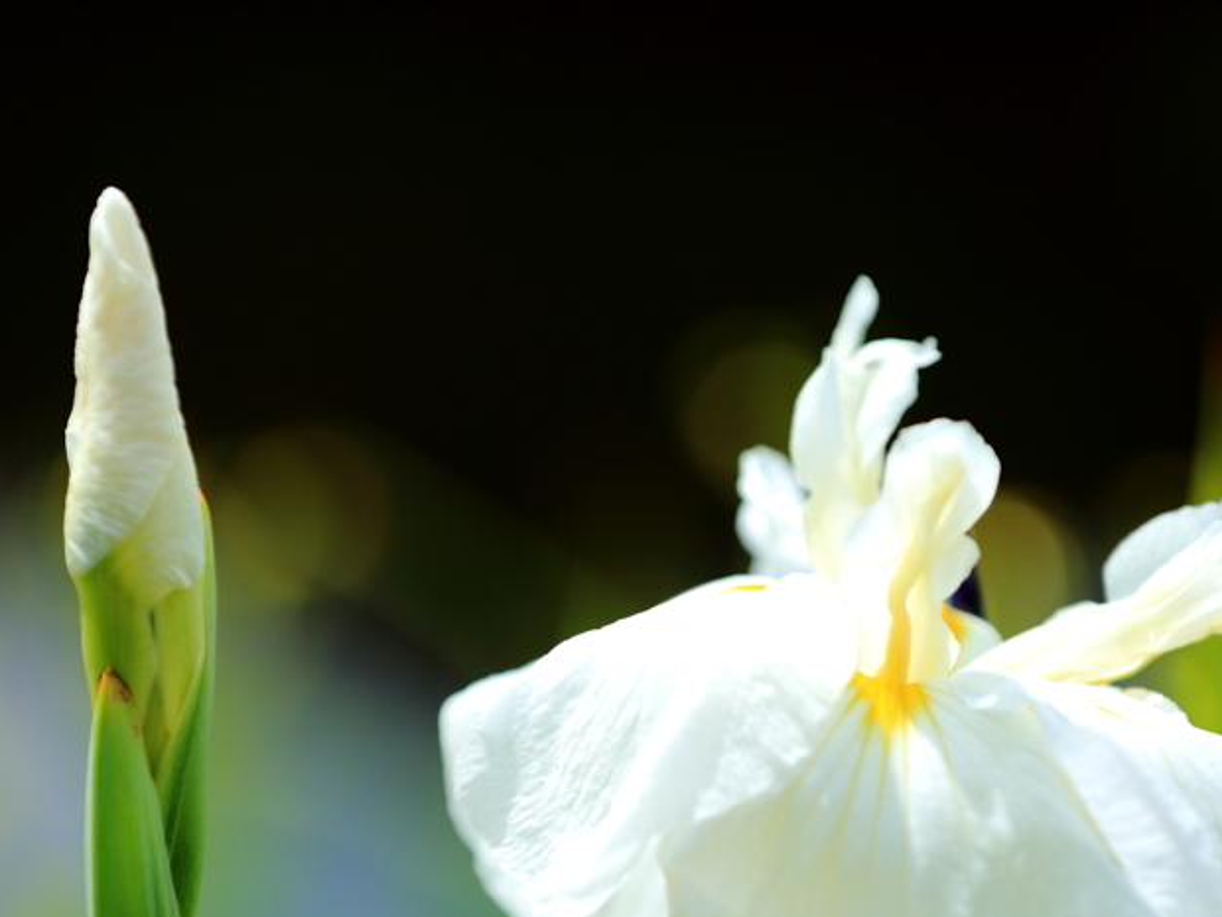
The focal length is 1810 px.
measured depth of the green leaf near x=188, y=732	250 mm
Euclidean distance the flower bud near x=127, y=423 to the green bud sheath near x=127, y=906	64 mm
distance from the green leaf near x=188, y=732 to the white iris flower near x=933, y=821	103 mm
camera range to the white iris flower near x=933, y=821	238 mm
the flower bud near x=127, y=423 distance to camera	242 mm
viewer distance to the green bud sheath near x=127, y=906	233 mm
